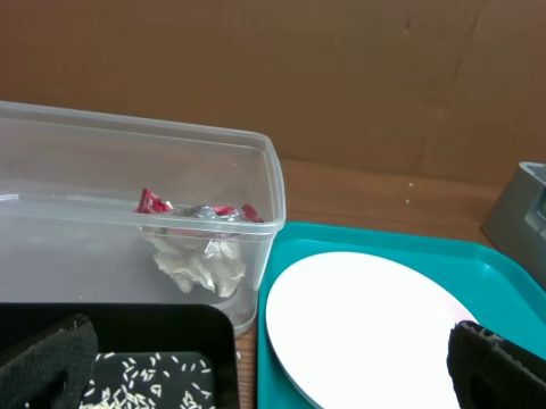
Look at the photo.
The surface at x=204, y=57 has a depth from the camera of 54 cm.
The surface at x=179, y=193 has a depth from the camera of 43 cm.
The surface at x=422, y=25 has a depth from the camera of 53 cm.
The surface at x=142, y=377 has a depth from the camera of 25 cm.
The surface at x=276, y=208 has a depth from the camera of 28 cm.
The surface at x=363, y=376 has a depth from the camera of 27 cm.
